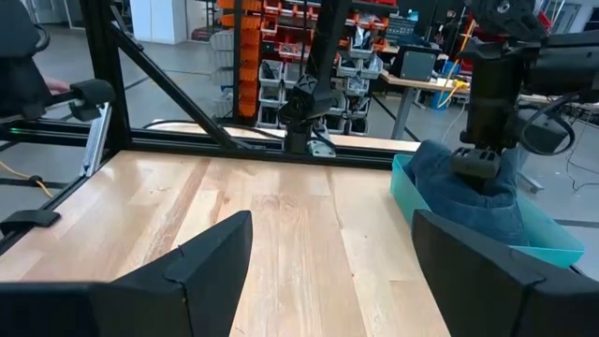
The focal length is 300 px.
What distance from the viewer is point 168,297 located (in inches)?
2.12

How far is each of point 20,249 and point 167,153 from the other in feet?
0.97

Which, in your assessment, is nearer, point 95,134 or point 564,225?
point 95,134

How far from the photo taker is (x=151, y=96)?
3428 mm

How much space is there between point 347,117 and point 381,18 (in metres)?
0.70

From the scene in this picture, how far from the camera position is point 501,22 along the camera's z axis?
0.34 meters

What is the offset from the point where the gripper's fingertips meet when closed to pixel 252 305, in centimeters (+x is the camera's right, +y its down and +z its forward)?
(-6.4, 13.1, 22.4)

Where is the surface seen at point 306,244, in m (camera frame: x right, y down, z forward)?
(0.008, 0.106, 0.430)

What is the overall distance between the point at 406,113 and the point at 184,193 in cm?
237.9

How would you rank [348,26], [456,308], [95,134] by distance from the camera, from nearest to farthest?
[456,308] < [95,134] < [348,26]

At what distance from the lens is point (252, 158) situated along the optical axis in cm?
63.8

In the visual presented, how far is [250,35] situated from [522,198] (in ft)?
7.79

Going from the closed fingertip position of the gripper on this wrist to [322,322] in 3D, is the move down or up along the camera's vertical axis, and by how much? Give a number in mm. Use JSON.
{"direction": "down", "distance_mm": 145}

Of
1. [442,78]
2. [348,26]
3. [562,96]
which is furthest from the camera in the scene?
[442,78]

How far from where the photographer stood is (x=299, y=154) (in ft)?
2.12

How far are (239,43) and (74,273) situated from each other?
8.007 feet

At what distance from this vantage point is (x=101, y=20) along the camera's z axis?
500mm

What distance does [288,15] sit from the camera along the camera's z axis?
215.2 centimetres

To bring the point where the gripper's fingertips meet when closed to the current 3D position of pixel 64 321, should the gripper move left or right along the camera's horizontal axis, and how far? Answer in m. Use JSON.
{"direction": "left", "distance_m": 0.039}

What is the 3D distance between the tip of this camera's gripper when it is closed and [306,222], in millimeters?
370

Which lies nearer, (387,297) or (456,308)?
(456,308)

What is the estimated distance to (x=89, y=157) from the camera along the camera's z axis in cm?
52.7

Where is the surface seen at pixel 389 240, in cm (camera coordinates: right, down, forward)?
(13.5, 10.6, 45.9)

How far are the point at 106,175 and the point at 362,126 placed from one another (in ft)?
6.65

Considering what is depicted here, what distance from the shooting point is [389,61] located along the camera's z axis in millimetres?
2283

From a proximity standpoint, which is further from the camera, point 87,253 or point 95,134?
point 95,134

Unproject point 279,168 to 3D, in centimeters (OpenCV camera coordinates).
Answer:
(-4.4, -0.3, 61.9)
